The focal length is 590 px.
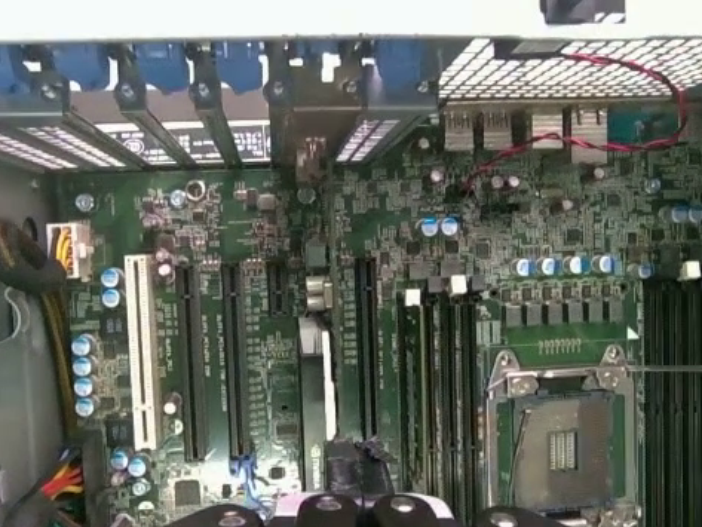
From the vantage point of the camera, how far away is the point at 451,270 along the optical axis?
27.8 cm

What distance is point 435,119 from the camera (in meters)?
0.253

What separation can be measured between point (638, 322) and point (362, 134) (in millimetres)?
181

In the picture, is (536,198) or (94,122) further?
(536,198)

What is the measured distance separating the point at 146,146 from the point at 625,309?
9.26 inches

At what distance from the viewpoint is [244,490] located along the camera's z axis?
269 millimetres

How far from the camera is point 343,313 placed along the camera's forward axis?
0.899 ft

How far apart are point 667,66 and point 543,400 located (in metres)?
0.158

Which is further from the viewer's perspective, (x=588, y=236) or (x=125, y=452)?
(x=588, y=236)

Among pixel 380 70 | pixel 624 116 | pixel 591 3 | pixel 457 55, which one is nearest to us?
pixel 591 3

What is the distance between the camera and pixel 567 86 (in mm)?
230

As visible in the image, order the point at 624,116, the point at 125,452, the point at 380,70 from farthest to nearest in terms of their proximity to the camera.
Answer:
1. the point at 624,116
2. the point at 125,452
3. the point at 380,70

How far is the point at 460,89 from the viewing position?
22.8 centimetres

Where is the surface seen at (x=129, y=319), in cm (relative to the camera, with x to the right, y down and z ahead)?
(-9.7, 2.5, 25.1)

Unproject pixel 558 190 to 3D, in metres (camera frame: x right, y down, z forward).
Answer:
(0.100, -0.035, 0.286)

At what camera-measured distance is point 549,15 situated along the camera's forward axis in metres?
0.129

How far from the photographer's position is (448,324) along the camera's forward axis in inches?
10.98

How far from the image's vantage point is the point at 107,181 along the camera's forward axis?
261 mm

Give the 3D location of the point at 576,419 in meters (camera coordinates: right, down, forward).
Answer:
(0.111, 0.077, 0.289)

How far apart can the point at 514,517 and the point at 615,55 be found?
0.487 feet

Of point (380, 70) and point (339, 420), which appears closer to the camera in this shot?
point (380, 70)

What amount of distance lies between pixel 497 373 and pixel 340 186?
0.118m

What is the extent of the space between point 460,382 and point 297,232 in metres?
0.106
